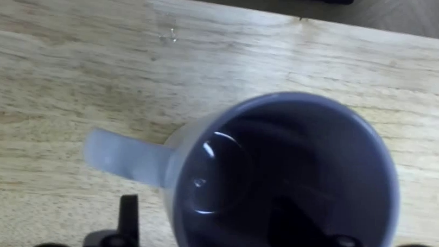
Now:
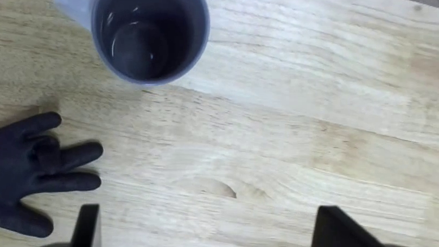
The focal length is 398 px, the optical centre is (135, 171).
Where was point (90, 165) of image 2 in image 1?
out of view
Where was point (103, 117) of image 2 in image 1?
out of view
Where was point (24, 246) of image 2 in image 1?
out of view
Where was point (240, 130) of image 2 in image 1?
out of view
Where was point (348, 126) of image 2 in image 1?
out of view
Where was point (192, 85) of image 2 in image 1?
hidden
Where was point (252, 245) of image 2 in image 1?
out of view
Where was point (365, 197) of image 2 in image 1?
out of view
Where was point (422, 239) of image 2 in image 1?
out of view
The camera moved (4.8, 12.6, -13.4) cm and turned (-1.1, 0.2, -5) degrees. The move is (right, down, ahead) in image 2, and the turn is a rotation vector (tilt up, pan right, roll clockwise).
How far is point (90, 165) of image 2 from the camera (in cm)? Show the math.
Match in image 1: out of view, so can't triangulate
Depth ≈ 42.3 cm
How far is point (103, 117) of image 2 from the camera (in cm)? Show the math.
Match in image 1: out of view, so can't triangulate
Depth ≈ 41.5 cm
